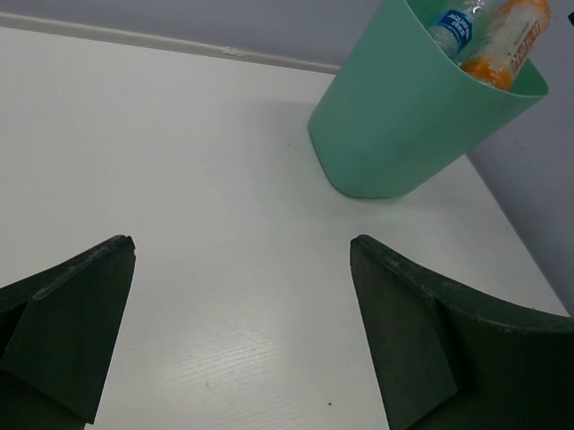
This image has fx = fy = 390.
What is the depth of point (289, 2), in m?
0.684
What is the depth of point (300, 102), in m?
0.709
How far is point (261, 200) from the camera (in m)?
0.548
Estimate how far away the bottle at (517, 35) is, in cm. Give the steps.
True span ≈ 5.7 cm
Edges: (493, 20), (533, 45)
Span in pixels = √((533 - 493)² + (45 - 20)²) = 47 px
Depth = focal length · true span / span in pixels = 390 · 5.7 / 47 = 47.3 cm
